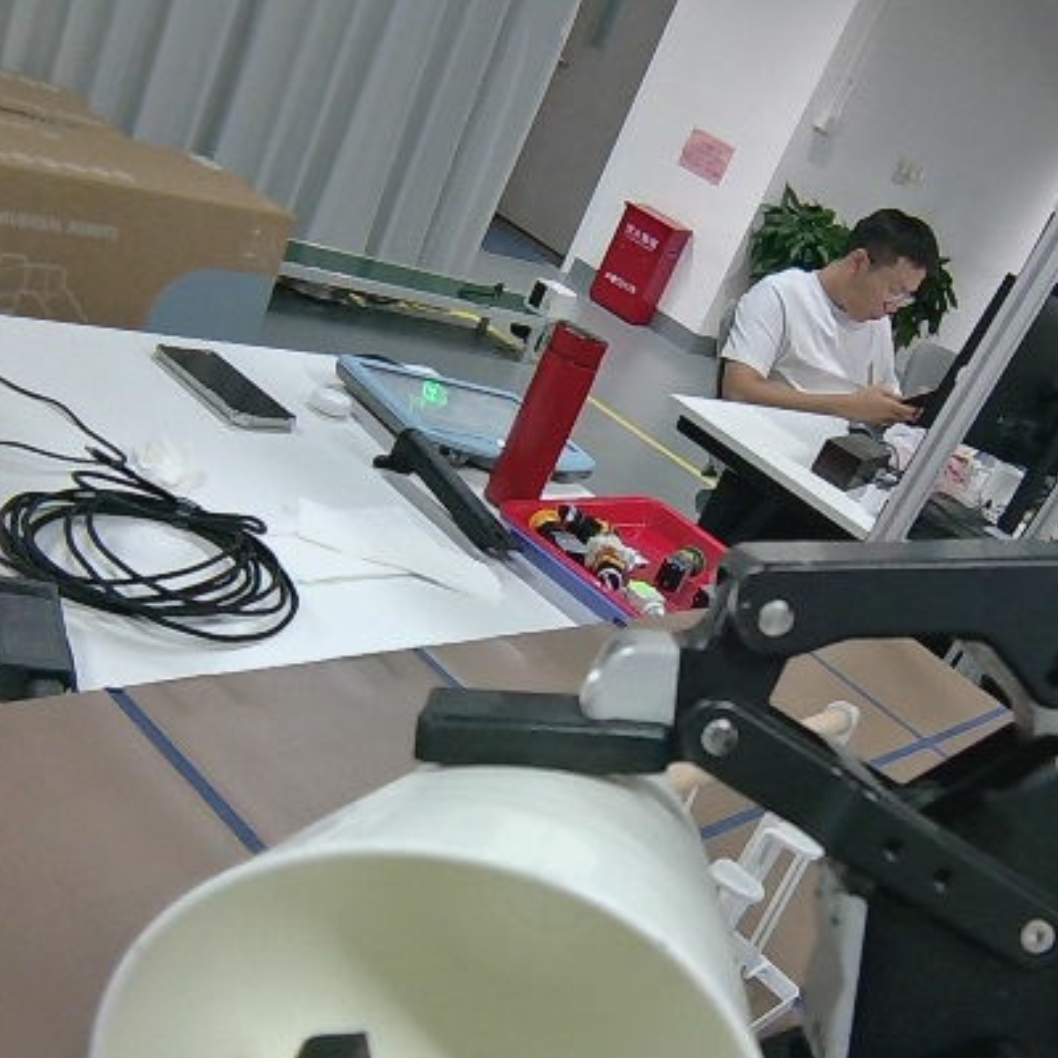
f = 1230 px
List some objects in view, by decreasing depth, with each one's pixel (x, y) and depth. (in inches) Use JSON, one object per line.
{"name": "red cylindrical can", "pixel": [556, 395], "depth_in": 53.3}
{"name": "smartphone", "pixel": [210, 376], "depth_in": 52.2}

